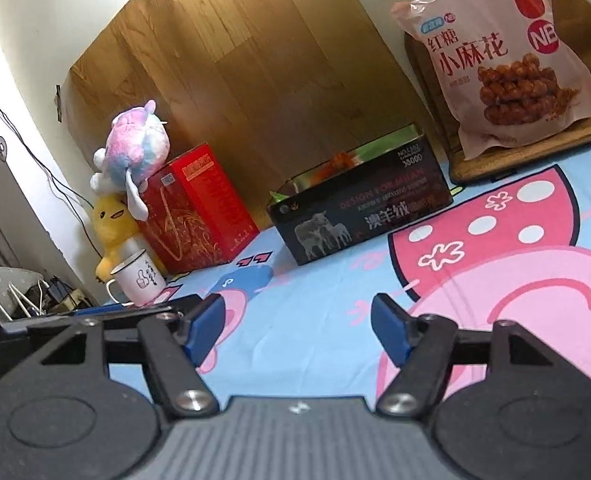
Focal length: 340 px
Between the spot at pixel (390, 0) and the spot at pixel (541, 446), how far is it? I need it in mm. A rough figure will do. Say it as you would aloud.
five hundred forty-one millimetres

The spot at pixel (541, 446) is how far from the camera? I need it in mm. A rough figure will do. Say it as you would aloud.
thirty-eight millimetres

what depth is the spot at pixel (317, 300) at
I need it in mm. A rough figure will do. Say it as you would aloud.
three hundred forty-three millimetres

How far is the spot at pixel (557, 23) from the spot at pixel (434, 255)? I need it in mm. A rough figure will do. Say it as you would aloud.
three hundred sixty-six millimetres

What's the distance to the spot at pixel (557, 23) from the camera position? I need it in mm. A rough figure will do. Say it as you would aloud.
two hundred ninety-one millimetres

